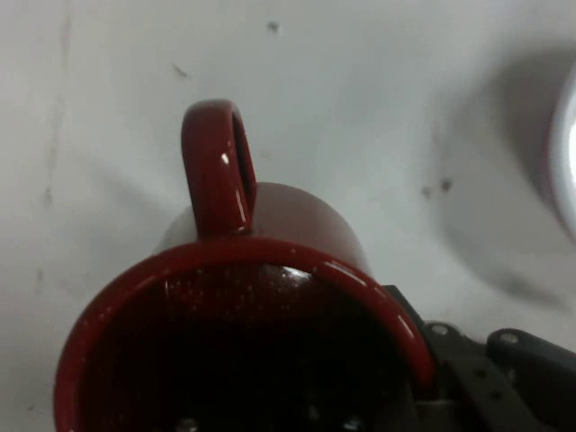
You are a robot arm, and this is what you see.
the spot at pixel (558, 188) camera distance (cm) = 23
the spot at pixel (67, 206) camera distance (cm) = 30
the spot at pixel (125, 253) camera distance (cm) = 30
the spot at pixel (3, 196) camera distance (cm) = 30
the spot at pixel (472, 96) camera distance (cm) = 29
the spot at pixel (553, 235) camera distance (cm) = 29
